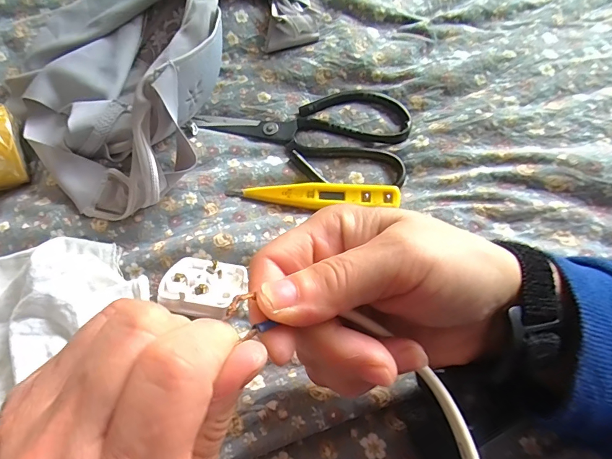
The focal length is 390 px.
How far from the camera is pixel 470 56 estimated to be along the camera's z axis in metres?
0.334

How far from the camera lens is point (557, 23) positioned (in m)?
0.338

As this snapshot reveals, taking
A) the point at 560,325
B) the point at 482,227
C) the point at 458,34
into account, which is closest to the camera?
the point at 560,325

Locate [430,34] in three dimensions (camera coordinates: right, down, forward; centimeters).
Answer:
(11.0, -17.2, 34.8)

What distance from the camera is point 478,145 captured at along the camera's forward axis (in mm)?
297

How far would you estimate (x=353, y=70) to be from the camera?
335 millimetres

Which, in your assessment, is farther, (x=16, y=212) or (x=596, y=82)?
(x=596, y=82)

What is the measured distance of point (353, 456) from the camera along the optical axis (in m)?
0.204

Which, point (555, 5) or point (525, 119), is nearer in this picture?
point (525, 119)

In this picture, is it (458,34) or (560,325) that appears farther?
(458,34)

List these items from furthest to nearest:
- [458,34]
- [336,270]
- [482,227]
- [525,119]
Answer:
[458,34]
[525,119]
[482,227]
[336,270]

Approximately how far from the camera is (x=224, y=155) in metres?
0.306

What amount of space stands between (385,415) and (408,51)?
29.1 centimetres

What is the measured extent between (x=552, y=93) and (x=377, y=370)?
0.921 feet

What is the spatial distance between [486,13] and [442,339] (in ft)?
1.032

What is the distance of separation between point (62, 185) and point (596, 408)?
33.9 centimetres

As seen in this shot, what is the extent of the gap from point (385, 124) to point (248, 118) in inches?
4.49

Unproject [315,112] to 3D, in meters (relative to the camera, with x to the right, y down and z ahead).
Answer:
(0.007, -0.098, 0.325)

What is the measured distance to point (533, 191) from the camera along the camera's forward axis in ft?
0.885

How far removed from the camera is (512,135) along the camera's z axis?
296 millimetres

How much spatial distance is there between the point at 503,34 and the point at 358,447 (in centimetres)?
34.9

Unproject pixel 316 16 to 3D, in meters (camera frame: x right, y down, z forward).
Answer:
(0.009, -0.181, 0.330)

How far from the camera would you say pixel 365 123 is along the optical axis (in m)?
0.324
